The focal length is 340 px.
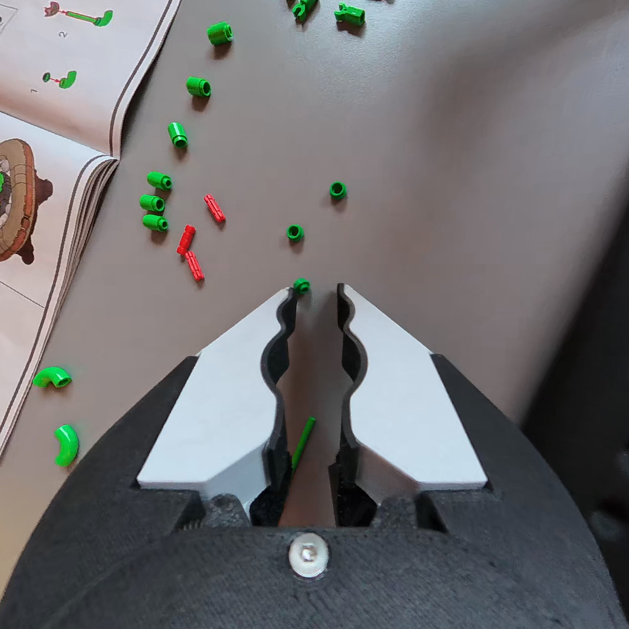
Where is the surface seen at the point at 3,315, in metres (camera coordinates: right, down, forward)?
(-0.188, 0.001, 0.209)

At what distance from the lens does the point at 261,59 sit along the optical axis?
175 millimetres

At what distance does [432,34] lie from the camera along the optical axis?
15.2cm

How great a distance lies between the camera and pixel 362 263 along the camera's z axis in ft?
0.51

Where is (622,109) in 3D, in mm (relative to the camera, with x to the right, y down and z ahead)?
(120, -79, 131)

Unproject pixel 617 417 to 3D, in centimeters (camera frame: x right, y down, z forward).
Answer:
(9.9, 3.4, 10.7)

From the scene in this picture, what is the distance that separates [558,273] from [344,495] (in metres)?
0.13

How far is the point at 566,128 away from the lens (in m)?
0.14

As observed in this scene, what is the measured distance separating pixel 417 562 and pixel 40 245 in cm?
24.1

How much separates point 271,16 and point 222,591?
0.23m

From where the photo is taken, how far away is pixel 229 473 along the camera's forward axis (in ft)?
0.21

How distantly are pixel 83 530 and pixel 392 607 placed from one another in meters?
0.05

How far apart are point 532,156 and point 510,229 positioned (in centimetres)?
3.1

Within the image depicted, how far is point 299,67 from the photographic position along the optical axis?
169 millimetres

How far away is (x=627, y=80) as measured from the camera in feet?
0.43

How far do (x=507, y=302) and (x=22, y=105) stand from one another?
29.3 centimetres

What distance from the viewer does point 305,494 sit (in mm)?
154

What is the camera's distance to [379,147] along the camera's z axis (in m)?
0.15
